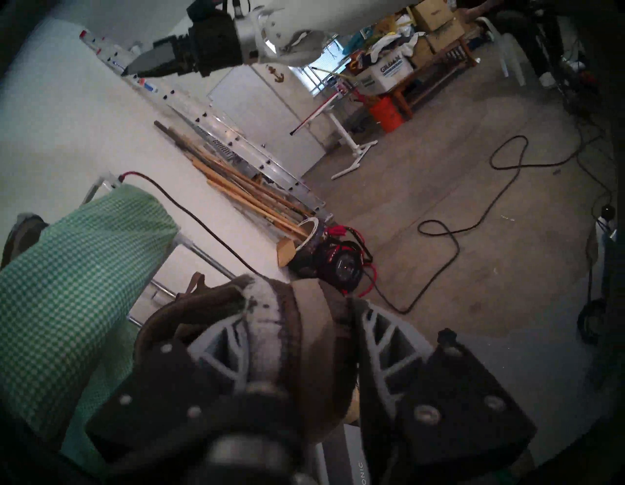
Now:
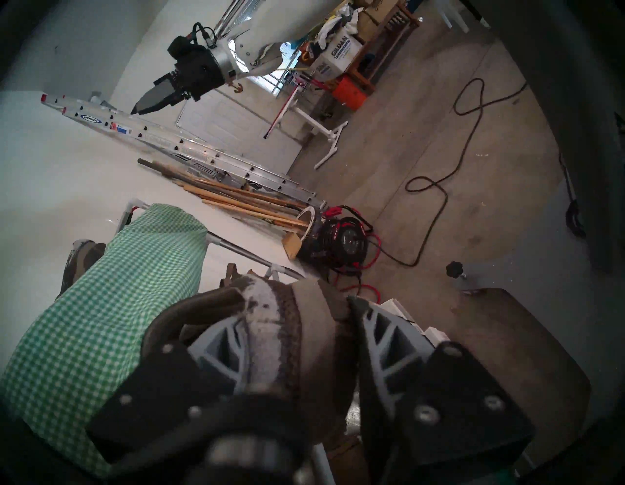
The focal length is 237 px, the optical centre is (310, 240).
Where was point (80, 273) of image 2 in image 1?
[13, 257]
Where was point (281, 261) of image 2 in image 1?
[269, 268]
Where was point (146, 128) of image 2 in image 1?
[173, 92]
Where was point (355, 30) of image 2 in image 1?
[410, 53]
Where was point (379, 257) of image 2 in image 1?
[370, 292]
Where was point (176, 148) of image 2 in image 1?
[197, 120]
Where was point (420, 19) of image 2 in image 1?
[477, 59]
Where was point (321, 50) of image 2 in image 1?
[371, 63]
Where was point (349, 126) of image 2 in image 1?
[377, 146]
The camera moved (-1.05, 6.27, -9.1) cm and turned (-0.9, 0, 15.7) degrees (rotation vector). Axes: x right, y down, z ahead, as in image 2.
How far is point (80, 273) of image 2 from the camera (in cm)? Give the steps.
Same point in image 1: (13, 257)
Lens distortion: too large to triangulate
Depth by eye ≈ 27.7 cm
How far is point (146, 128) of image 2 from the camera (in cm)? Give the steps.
Same point in image 1: (173, 92)
Lens distortion: too large to triangulate
Depth by eye ≈ 167.7 cm
